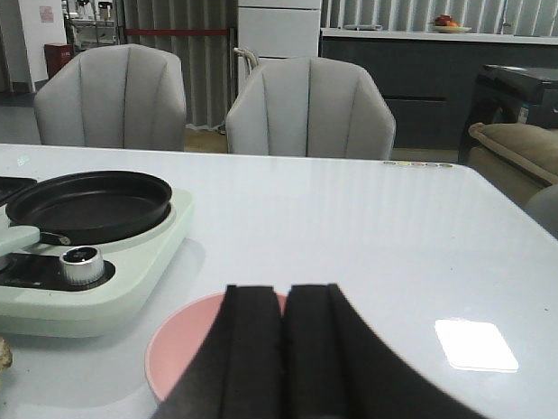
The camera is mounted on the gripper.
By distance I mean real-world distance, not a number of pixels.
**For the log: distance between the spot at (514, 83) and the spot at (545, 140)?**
approx. 24.0 in

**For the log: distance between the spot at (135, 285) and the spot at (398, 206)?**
approx. 17.8 in

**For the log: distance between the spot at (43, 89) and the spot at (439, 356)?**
approx. 54.7 in

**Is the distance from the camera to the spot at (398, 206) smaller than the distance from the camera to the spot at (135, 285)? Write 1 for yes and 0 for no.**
0

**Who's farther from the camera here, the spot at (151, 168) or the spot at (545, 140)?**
the spot at (545, 140)

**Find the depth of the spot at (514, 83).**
approx. 72.4 in

